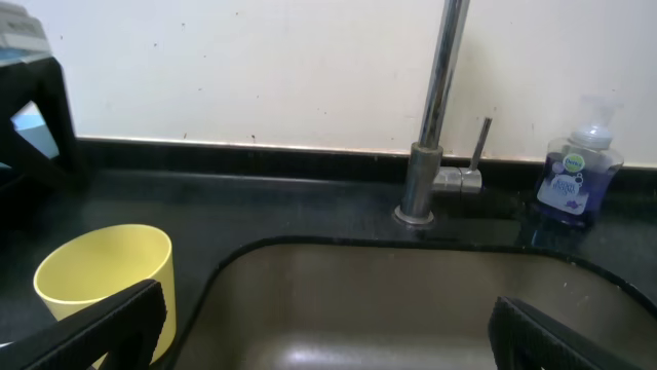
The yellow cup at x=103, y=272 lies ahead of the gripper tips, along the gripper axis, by 8.6 cm.
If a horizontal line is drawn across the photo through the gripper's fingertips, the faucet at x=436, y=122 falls above it.
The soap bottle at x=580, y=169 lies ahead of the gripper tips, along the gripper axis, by 28.0 cm.
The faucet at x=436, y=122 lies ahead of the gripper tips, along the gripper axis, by 26.3 cm.
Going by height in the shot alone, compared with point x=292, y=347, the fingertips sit higher.
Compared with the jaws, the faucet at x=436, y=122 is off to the right.
